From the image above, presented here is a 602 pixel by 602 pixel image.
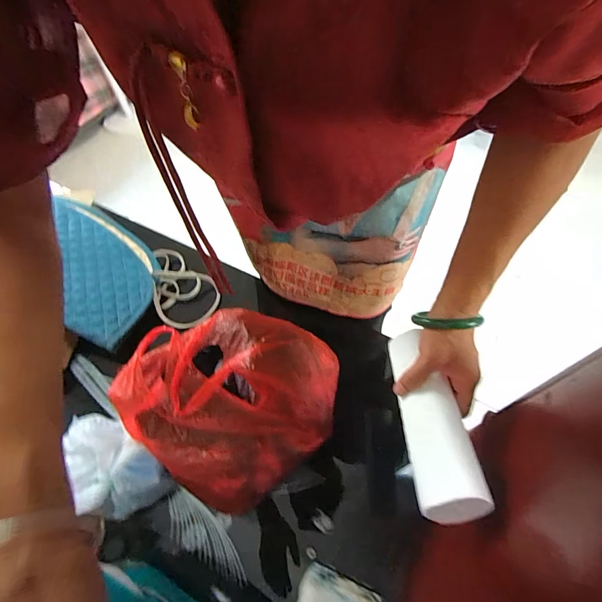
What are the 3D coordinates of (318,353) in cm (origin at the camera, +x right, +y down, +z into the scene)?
(2.9, 8.6, 56.6)

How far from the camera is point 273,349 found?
0.50 metres

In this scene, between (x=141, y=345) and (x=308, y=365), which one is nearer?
(x=308, y=365)

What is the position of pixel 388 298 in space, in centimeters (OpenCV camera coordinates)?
(16.2, -0.4, 64.4)

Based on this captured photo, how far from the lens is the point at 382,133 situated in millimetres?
210

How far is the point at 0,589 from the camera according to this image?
12.3 centimetres

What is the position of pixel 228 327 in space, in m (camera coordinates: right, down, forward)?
(-0.111, 0.041, 0.529)

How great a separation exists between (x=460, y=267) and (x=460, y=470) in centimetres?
20.2

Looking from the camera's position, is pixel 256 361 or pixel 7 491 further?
pixel 256 361

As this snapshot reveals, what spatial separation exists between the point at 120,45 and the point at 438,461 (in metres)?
0.39

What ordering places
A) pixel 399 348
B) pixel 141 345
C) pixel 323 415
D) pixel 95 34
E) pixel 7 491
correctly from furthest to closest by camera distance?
1. pixel 141 345
2. pixel 323 415
3. pixel 399 348
4. pixel 95 34
5. pixel 7 491

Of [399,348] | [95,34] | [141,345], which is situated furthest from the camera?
[141,345]

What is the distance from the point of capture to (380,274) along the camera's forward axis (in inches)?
22.71

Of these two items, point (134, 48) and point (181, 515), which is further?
point (181, 515)

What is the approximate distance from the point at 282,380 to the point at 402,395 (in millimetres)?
159

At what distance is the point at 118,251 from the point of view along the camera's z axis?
0.71m

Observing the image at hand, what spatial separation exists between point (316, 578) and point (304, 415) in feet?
0.62

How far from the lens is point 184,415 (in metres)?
0.52

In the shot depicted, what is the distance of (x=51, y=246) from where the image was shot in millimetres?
251

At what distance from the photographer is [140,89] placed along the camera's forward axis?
0.19 m

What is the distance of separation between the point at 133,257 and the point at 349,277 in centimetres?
45.7

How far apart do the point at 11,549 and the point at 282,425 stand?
0.40m

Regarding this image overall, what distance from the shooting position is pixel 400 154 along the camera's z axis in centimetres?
22.0
